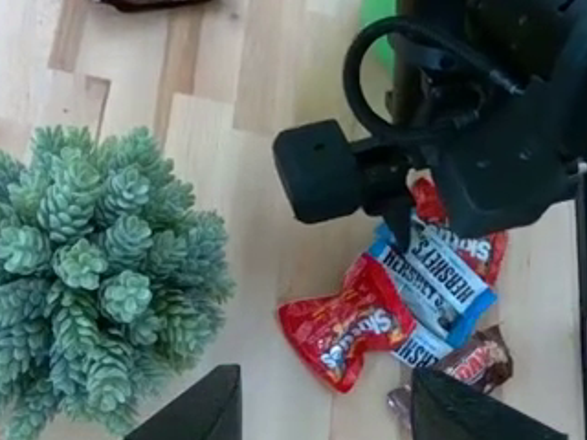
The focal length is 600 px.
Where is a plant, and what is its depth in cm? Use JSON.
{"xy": [76, 285], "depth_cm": 24.0}
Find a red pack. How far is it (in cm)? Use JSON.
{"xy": [356, 321], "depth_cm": 37.8}
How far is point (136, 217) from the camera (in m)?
0.271
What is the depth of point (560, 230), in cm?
45.9
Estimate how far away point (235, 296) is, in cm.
39.3
